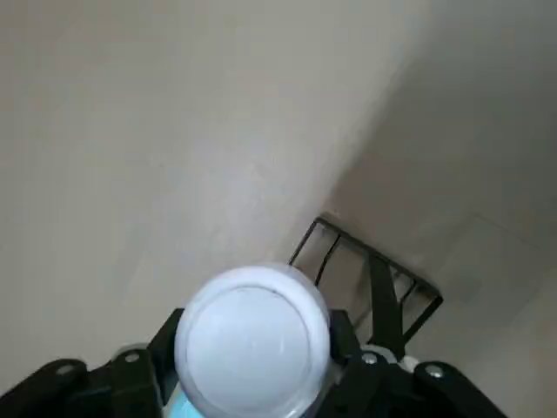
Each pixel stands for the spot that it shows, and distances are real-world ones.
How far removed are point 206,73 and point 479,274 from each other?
11.88 inches

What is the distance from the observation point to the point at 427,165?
11.22 inches

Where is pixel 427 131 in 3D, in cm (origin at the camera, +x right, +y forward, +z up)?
(12.3, 27.9, 6.9)

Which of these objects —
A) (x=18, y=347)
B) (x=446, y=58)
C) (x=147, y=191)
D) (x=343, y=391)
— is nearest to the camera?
(x=343, y=391)

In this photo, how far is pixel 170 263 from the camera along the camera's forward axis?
0.353m

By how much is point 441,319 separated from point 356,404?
10.68 inches

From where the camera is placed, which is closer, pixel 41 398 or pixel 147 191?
pixel 41 398

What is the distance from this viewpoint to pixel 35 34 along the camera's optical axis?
33.0 centimetres

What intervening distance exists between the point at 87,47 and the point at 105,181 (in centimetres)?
13.0

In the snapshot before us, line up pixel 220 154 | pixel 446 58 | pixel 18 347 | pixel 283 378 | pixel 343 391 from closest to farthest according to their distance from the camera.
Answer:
pixel 343 391, pixel 283 378, pixel 446 58, pixel 220 154, pixel 18 347

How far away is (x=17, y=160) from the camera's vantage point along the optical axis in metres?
0.364

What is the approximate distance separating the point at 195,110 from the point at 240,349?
0.823 ft

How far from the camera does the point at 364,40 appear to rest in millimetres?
275

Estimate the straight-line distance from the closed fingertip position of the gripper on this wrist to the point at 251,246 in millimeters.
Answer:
177

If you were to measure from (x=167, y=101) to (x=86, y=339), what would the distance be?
29.4cm

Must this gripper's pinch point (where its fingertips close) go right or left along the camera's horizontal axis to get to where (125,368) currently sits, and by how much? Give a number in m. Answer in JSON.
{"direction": "left", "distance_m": 0.037}

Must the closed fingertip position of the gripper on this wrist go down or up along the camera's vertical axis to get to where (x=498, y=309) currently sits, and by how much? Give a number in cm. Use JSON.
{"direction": "down", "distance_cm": 3.4}

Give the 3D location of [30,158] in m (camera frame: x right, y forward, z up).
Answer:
(-0.268, 0.360, 0.060)

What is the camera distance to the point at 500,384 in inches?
12.21

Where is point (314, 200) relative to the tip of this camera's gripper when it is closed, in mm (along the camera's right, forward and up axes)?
(40, 154, 63)

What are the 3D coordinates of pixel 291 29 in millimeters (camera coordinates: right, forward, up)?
(10, 284, 156)

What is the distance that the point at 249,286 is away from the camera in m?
0.128

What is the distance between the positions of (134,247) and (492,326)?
0.356m

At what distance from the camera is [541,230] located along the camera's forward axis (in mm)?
277

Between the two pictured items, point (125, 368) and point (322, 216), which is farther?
point (322, 216)

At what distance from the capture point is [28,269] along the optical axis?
0.392 meters

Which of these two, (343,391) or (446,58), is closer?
(343,391)
